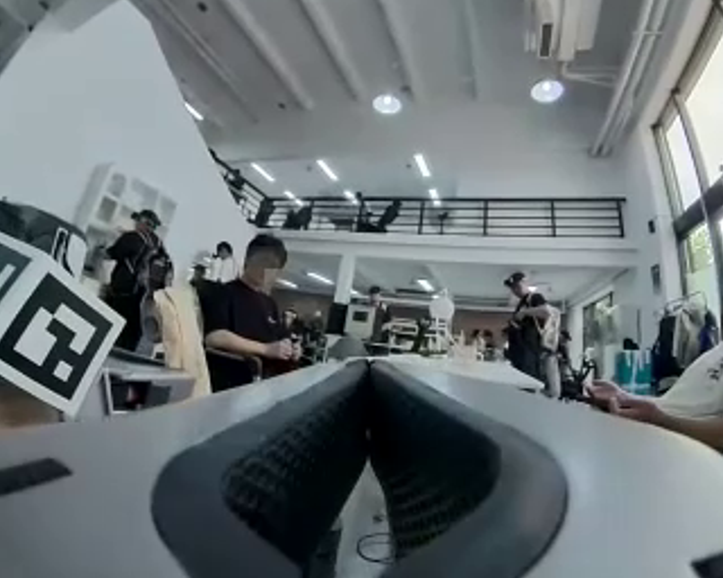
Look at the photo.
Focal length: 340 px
Looking at this photo, is point 468,308 or point 100,150 farther from where the picture was taken?
point 468,308
What's the range from the camera to point 340,116?
roughly 6.78 m
What's farther from the viewpoint: point 511,263 or point 285,222?
point 285,222
Give an estimate of the distance between point 340,116 and point 403,274.
roughly 3.71 m
From point 100,150, how far is point 511,263?
roughly 5.83 m
Need depth of point 306,7 from the camera.
roughly 4.50 m
What depth does the camera see point 403,274 at?
roughly 6.79 m
Give an estimate of the distance between point 285,222 and point 468,308.
roughly 4.37 m
